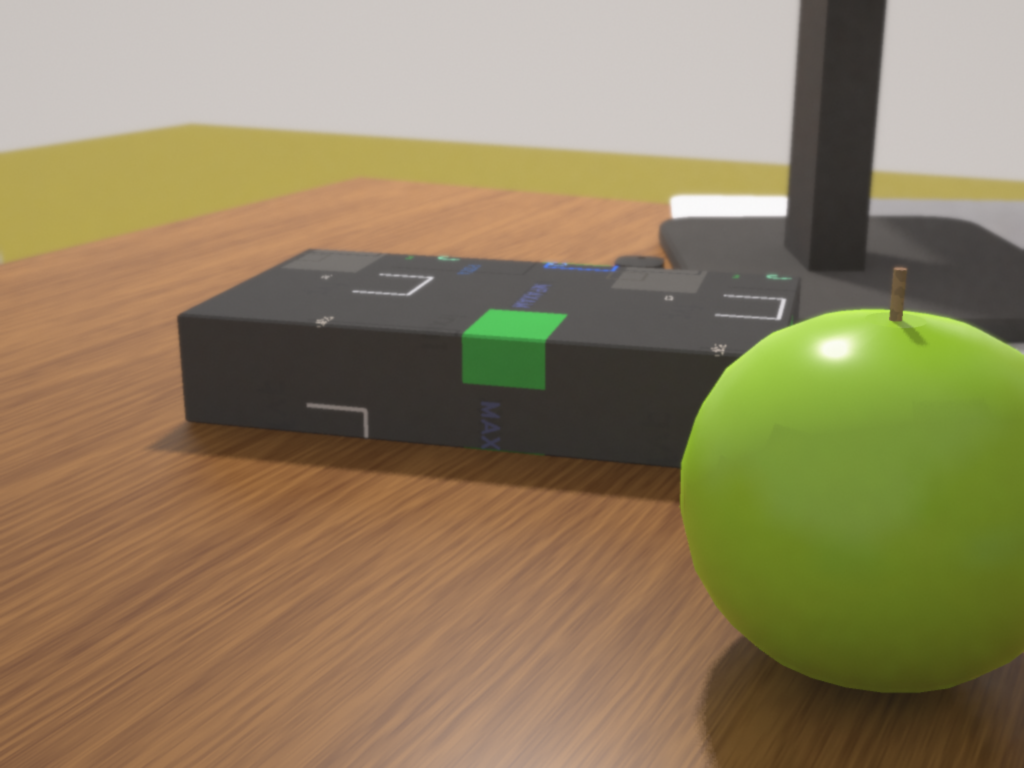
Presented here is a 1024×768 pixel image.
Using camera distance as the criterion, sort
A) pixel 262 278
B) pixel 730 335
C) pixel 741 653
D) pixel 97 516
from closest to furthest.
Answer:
pixel 741 653
pixel 97 516
pixel 730 335
pixel 262 278

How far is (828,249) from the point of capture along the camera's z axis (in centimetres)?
57.3

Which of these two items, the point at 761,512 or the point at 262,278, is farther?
the point at 262,278

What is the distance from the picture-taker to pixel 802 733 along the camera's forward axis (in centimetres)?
24.8

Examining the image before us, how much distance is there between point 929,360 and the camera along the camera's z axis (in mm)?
236

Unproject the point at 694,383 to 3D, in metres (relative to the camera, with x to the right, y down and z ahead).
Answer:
(0.052, 0.000, 0.368)

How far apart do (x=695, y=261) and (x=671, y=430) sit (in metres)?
0.236

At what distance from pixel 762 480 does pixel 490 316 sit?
0.177m

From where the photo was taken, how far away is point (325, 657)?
0.275 m

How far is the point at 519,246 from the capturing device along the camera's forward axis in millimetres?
678

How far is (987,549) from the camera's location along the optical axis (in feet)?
0.738

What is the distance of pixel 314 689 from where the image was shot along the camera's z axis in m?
0.263

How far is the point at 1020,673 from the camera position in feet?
0.882

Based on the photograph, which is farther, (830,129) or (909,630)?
(830,129)

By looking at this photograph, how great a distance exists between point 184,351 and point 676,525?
0.553 feet

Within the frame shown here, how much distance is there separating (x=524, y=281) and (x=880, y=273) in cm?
20.4

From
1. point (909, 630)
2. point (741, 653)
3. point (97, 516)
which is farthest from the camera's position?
point (97, 516)

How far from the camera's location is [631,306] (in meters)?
0.413

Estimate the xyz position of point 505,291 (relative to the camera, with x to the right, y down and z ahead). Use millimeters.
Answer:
(-2, -31, 432)

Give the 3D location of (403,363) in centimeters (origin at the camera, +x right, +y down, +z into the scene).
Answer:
(-3.3, -0.6, 39.0)

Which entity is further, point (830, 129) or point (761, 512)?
point (830, 129)

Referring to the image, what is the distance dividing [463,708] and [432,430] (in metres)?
0.147

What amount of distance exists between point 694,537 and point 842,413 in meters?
0.042
